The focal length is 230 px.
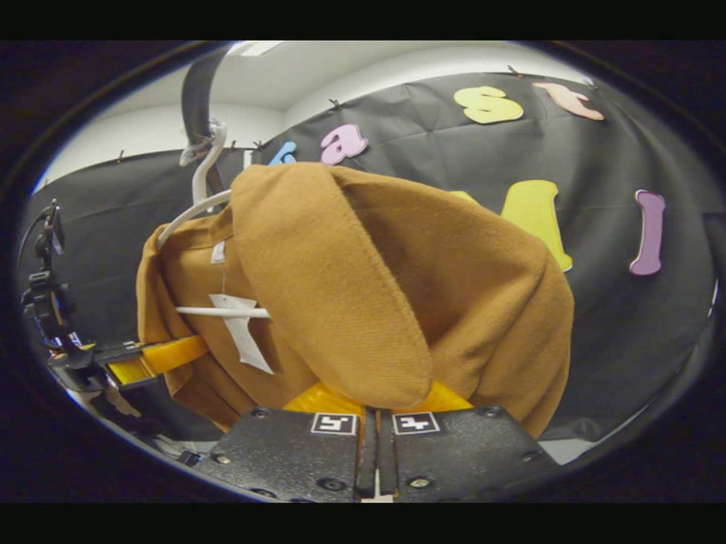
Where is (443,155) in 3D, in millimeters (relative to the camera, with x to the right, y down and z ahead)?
(209, -365, 507)

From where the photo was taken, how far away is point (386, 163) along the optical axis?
618 millimetres

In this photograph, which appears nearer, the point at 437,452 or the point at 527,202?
the point at 437,452

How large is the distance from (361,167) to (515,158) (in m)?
0.479

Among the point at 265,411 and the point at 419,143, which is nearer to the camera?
the point at 265,411

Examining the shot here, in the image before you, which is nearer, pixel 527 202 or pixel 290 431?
pixel 290 431

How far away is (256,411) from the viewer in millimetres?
64

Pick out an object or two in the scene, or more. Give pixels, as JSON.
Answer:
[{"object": "hanger", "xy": [191, 211]}, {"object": "garment", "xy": [403, 302]}, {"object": "tag", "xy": [240, 329]}, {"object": "rail", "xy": [195, 91]}]

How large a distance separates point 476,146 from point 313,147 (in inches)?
24.37

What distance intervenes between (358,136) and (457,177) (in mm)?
378

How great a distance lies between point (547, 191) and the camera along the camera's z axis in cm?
35.9

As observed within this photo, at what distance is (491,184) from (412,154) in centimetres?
24.4

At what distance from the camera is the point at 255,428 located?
0.053 metres

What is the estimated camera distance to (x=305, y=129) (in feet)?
2.484

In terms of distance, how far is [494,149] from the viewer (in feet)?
1.355

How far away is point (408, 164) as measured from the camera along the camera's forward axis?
57.8cm

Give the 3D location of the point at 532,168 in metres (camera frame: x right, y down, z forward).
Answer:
(0.400, -0.303, 0.365)

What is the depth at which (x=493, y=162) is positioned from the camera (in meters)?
0.431
